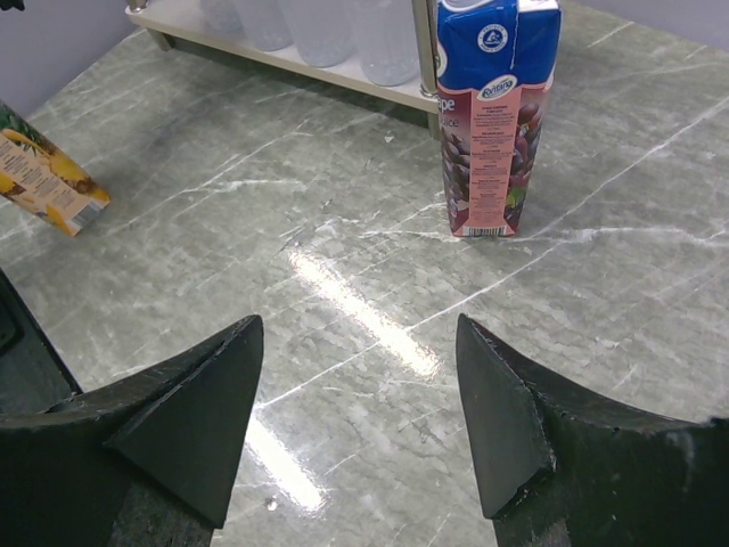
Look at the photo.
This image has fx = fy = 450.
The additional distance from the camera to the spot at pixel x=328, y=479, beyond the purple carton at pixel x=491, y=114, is 3.1 inches.
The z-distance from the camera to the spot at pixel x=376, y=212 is 18.5 inches.
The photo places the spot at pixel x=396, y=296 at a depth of 16.7 inches.
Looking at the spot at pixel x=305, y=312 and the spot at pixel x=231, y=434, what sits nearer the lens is the spot at pixel x=231, y=434.
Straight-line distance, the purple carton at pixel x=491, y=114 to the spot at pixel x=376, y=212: 7.8 inches.
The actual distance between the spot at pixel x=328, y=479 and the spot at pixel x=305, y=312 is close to 5.9 inches.
